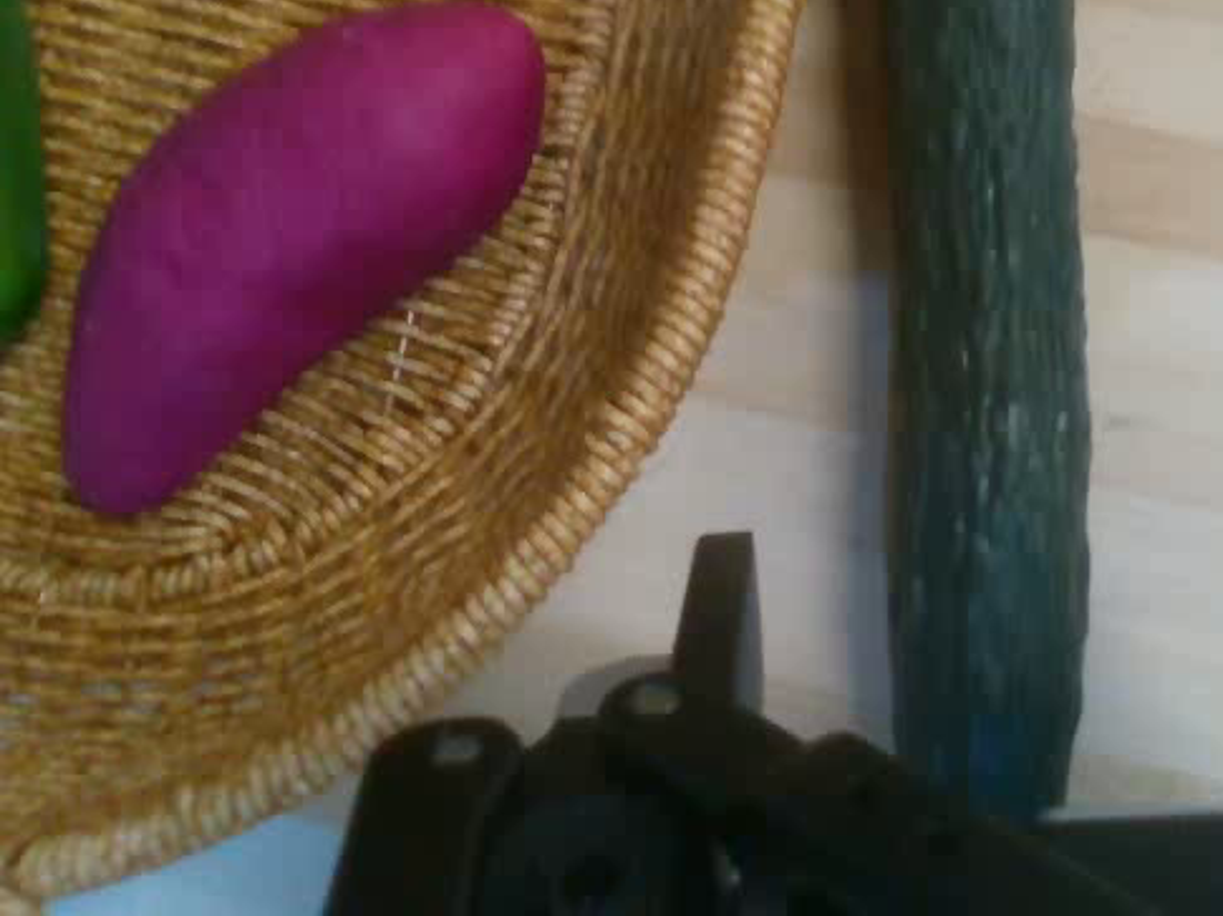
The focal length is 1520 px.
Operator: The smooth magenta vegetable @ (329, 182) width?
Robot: 45 millimeters.
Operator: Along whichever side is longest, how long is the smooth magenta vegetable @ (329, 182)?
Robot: 101 millimeters.
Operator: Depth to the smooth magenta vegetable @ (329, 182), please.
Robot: 249 millimeters.
